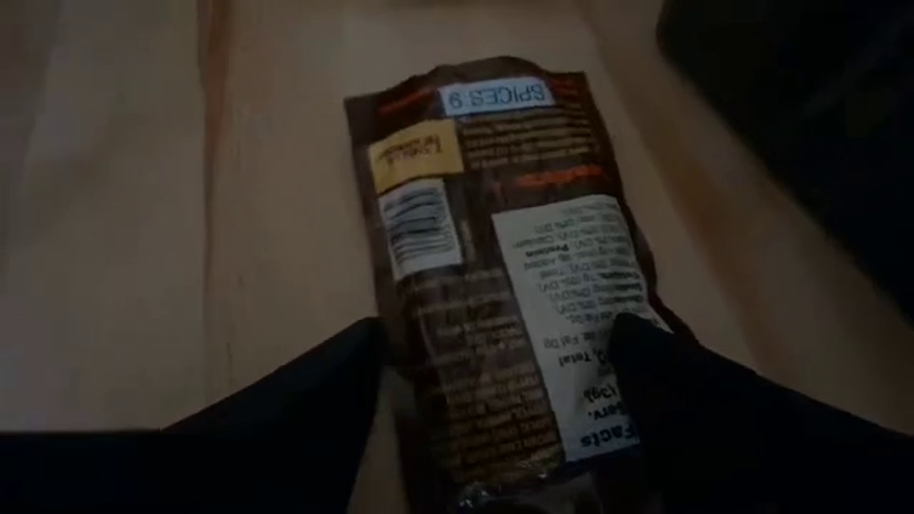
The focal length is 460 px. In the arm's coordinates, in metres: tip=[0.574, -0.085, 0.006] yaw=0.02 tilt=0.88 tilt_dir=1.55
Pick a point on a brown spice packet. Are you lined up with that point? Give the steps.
Brown spice packet: at (486, 214)
Going straight down, the gripper lands at: (503, 342)
Error right in the image ≈ -0.006 m
Error up in the image ≈ 0.019 m
Image right, in the arm's axes = (cos(yaw), sin(yaw)) = (cos(0.02), sin(0.02)) = (1.000, 0.020)
Image up, in the arm's axes = (-sin(yaw), cos(yaw)) = (-0.020, 1.000)
Move = error right · image right + error up · image up = -0.006 · (1.000, 0.020) + 0.019 · (-0.020, 1.000) = (-0.006, 0.019) m
Target = tip + move = (0.574, -0.085) + (-0.006, 0.019) = (0.568, -0.066) m
Length of the move = √((-0.006)² + 0.019²) = 0.01992 m
Lined up (within 0.02 m)? 0.01992 < 0.02, so yes
